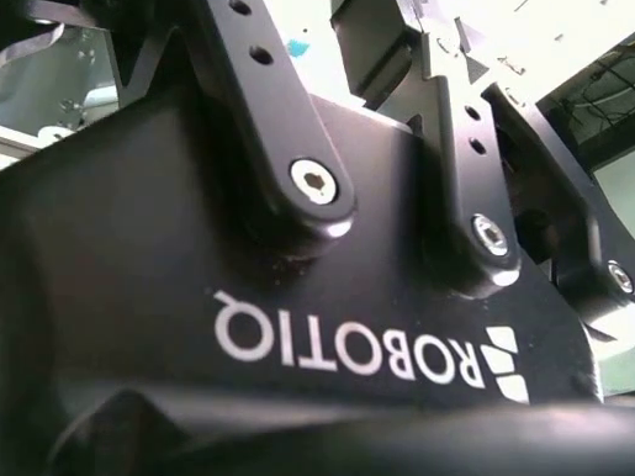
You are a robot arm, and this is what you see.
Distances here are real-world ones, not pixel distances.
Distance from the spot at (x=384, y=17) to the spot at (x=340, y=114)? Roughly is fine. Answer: 61 millimetres.
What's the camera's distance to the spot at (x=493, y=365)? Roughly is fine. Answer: 85 millimetres.
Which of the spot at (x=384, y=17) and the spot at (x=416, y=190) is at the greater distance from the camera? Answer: The spot at (x=384, y=17).
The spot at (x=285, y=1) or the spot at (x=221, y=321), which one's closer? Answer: The spot at (x=221, y=321).
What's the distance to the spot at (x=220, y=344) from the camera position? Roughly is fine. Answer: 63 millimetres.
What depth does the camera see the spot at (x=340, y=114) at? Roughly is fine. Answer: 101 millimetres.
